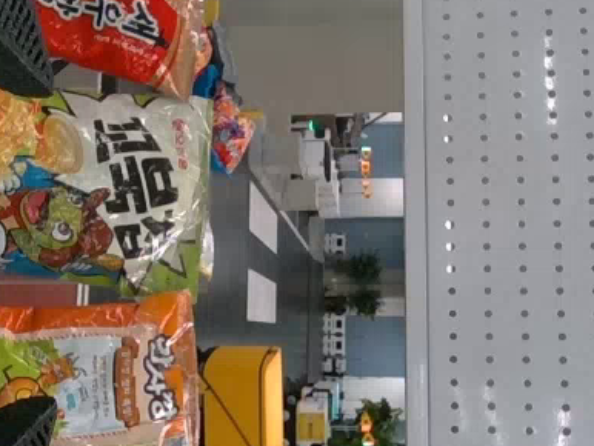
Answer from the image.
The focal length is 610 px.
Input: If I drew a straight line from pixel [443, 409] to pixel [211, 394], how long would it be? (Unit: cm) Round it. Number only.
Output: 309
Input: Verify: pixel [233, 362] has smaller depth from the camera than pixel [522, 299]. Answer yes or no.
Output: no
Input: Please give distance of pixel [233, 362] from pixel [434, 402]. (Unit: cm) Round it. Number only.
Output: 306
